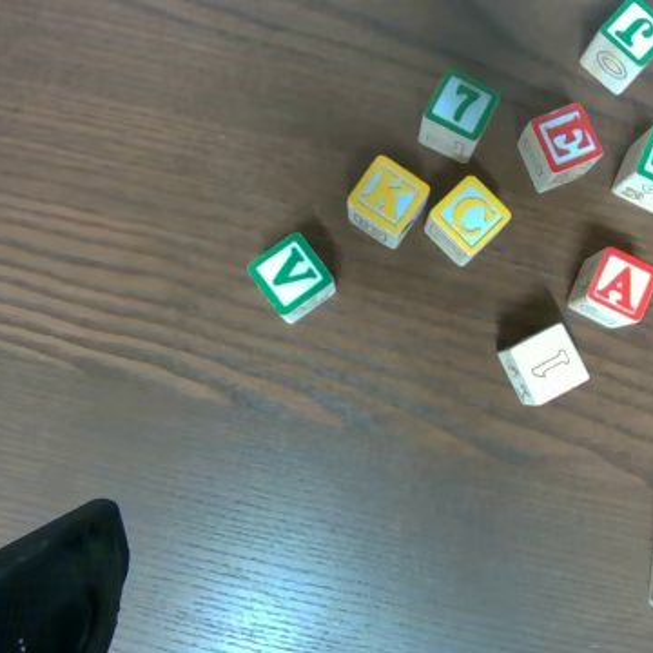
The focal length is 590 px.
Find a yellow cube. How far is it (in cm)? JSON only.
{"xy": [389, 196], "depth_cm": 28.2}
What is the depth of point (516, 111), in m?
0.32
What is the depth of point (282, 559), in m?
0.29
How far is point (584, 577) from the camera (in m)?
0.30
